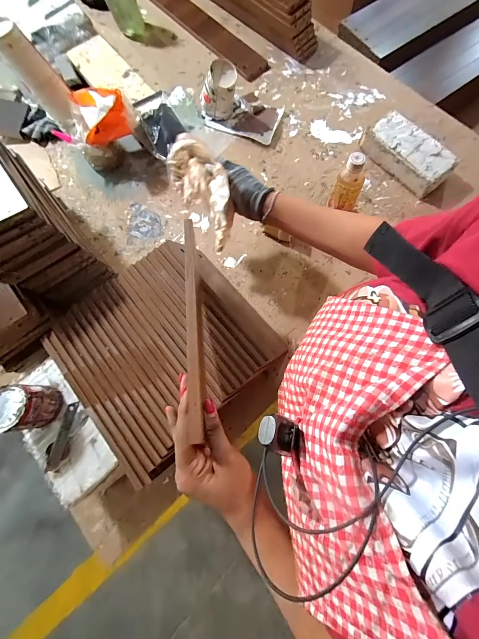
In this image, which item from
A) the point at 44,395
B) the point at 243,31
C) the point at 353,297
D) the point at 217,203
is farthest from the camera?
the point at 243,31

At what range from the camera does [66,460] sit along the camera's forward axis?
1.604 feet

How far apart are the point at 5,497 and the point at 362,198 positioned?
2.044 m

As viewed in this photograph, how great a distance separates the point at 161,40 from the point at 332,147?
0.653m

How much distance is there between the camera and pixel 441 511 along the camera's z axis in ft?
0.492

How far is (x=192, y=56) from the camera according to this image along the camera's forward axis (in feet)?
2.579

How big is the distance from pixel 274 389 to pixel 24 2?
48.89 inches

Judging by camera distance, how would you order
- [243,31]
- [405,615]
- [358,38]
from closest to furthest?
[405,615]
[243,31]
[358,38]

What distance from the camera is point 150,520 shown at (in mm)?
551

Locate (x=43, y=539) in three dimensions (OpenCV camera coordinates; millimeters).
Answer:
(-886, 998, 1533)

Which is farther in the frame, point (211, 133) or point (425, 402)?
point (211, 133)

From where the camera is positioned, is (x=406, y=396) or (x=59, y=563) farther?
(x=59, y=563)

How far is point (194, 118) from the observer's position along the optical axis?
0.735m

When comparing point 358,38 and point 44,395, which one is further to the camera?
point 358,38

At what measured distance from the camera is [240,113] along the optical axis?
2.382 ft

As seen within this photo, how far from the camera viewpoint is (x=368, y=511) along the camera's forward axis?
0.506 ft

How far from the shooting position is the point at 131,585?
1.383 m

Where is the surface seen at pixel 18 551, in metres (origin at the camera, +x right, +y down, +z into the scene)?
(-0.952, 1.007, 1.479)

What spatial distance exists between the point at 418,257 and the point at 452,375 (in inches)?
3.56

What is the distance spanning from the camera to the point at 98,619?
52.17 inches

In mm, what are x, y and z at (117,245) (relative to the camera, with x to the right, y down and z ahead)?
(-279, -182, 681)

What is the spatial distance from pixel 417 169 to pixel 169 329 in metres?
0.642

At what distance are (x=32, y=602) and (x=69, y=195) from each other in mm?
1658
